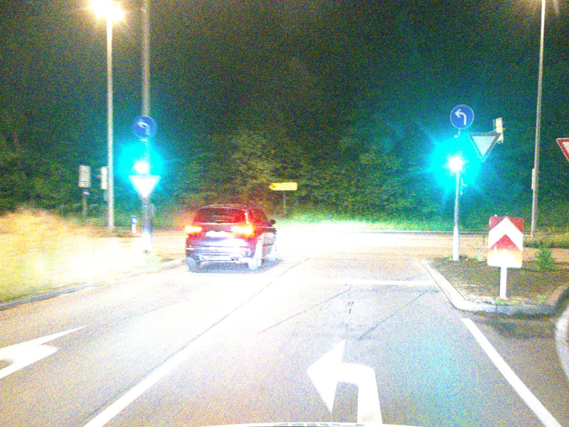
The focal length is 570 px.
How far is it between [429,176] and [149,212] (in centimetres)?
2120

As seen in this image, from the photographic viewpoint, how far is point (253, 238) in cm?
1356

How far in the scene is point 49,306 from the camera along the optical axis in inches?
340

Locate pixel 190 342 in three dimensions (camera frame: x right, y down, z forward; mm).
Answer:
(-1068, 1400, 6574)

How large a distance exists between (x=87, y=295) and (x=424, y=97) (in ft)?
127

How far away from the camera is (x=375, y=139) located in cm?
3885

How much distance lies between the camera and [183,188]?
43.7 meters

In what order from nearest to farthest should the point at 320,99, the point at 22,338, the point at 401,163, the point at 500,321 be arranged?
the point at 22,338 < the point at 500,321 < the point at 401,163 < the point at 320,99

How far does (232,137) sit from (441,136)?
1437 cm

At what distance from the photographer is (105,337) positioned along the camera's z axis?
6.71 meters

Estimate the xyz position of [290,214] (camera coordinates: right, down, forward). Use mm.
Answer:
(457, 48, 42095)

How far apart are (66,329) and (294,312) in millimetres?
3209

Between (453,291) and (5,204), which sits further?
(5,204)

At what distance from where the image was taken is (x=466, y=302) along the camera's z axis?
355 inches

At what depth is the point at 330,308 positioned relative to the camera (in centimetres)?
883

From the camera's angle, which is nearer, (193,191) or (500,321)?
(500,321)

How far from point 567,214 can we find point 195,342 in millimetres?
39482

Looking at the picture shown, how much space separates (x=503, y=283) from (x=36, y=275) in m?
8.32

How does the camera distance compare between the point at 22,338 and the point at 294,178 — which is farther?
the point at 294,178

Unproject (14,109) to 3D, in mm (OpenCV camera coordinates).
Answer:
(-20293, -7457, 43342)

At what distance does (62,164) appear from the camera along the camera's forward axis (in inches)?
1824

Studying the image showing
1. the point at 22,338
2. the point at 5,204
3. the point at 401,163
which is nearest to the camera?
the point at 22,338

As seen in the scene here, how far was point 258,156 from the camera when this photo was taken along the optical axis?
42.9 m
